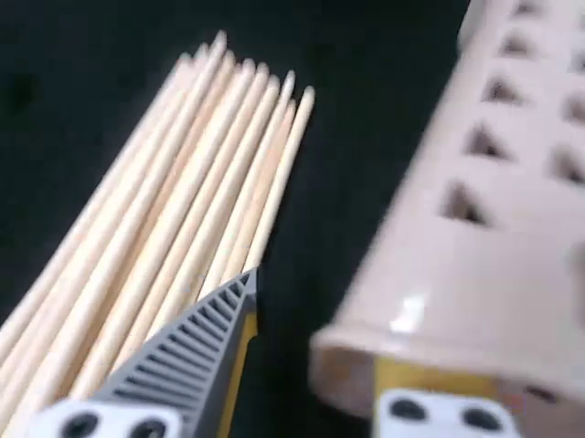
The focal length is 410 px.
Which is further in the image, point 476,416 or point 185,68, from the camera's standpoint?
point 185,68

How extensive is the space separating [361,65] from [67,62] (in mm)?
157

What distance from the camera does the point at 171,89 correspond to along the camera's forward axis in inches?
8.23

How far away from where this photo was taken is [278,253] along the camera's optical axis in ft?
0.536

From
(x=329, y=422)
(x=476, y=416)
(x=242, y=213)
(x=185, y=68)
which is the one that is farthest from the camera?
(x=185, y=68)

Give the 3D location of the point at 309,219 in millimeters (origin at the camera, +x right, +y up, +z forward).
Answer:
(11, -2, 170)

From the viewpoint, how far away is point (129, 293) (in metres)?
0.152

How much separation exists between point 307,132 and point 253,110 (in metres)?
0.030

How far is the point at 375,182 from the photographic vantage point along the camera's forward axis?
0.588 feet

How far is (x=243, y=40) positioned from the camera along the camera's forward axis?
0.229m

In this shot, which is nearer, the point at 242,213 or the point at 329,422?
the point at 329,422

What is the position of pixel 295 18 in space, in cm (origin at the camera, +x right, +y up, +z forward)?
(0.7, 11.1, 23.8)

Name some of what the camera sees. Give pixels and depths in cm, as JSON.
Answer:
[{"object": "chopsticks", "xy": [174, 220], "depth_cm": 16.8}]

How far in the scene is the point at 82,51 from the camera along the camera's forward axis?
22.8 centimetres

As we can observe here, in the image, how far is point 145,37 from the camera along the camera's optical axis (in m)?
0.232

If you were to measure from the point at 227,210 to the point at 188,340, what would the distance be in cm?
8.0

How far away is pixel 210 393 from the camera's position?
0.084 metres

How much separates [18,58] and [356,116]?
0.185 meters
